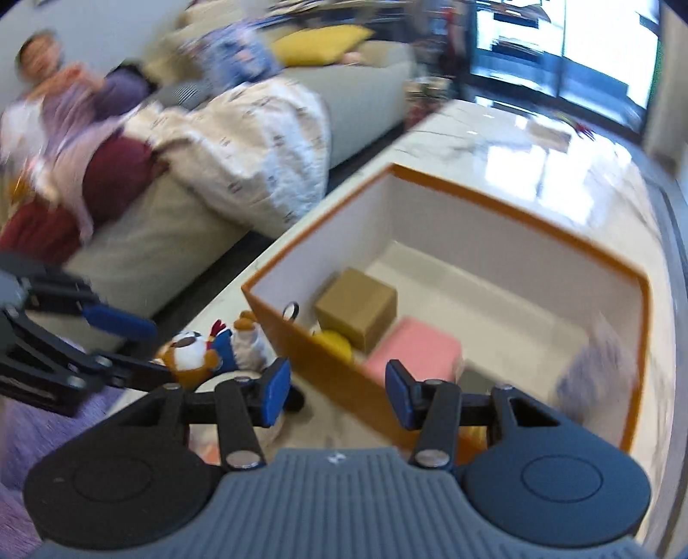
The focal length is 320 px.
- Which object lies further away from the lens, pixel <447, 35> or pixel <213, 97>?
= pixel <447, 35>
- What depth does the camera see pixel <443, 80> at? Report lengths in millimetres. No need to be exact. Just the number.
= 1322
- Quick one: depth of pixel <212, 134>? Report lengths in millimetres. No need to be exact. Just the number.
= 733
- What's the z-distance of pixel <336, 370> from the camera? Report lengths in millimetres. No need to be exact. Just the number.
= 215
- what is distance of pixel <534, 49> to the camera
Report lengths in millimetres. No need to be exact. Just the number.
= 1545
- Guess how far pixel <247, 162> is from the lens. Report lengths in millimetres. No need to be exact. Just the number.
= 747
